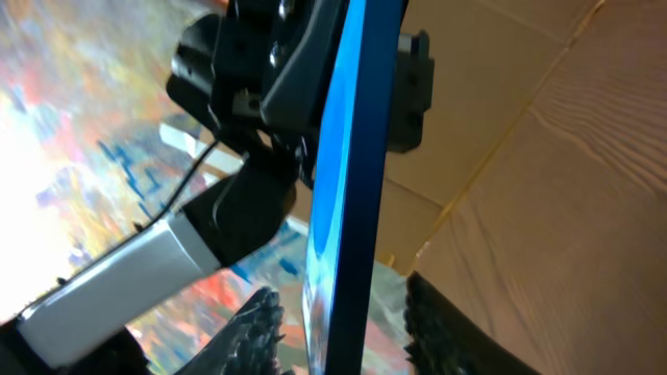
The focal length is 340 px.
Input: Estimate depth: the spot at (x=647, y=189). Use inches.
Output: 12.6
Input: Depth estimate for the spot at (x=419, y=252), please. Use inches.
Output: 32.4
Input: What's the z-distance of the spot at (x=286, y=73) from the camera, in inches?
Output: 4.7
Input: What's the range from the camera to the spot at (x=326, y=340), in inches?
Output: 2.7
